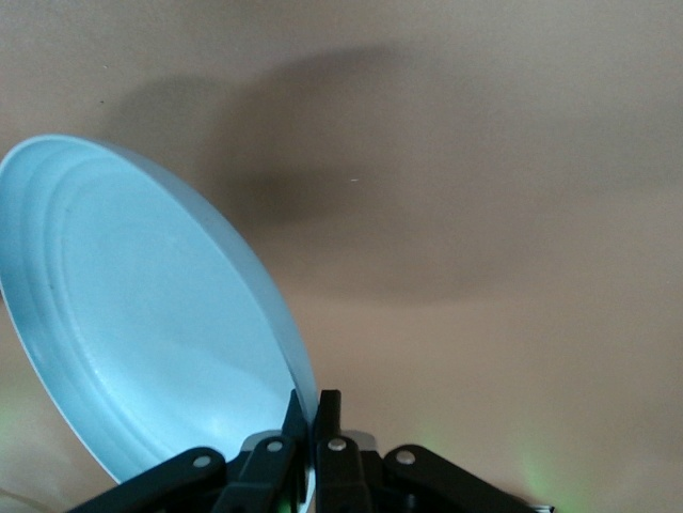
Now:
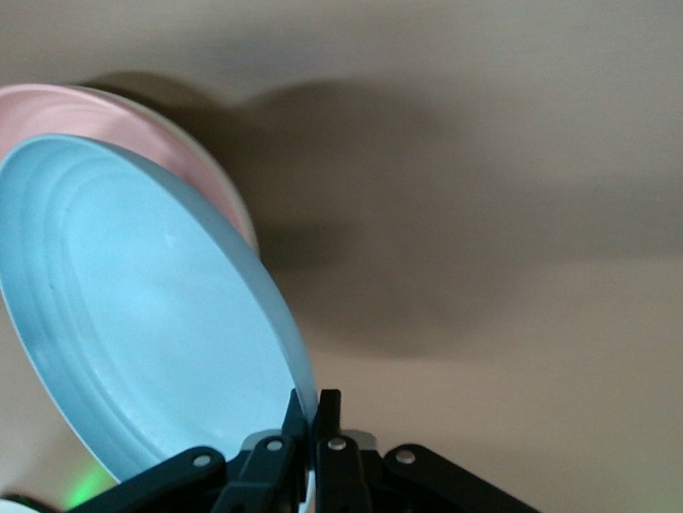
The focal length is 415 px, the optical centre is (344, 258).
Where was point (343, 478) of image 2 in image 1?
on the gripper
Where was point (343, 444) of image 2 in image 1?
on the gripper
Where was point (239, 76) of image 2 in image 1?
out of view
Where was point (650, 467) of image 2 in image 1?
hidden
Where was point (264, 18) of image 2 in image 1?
out of view
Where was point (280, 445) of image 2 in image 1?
on the gripper
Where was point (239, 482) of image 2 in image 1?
on the gripper
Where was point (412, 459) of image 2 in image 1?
on the gripper
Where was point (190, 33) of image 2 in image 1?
out of view
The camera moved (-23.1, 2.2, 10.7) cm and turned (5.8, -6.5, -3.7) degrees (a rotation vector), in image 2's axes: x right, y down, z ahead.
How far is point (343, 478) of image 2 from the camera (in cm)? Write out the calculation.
In image 1: it moves with the camera, so can't triangulate
Depth by eye ≈ 9.6 cm
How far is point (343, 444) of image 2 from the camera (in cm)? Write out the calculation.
In image 1: it moves with the camera, so can't triangulate
Depth by eye ≈ 11.6 cm
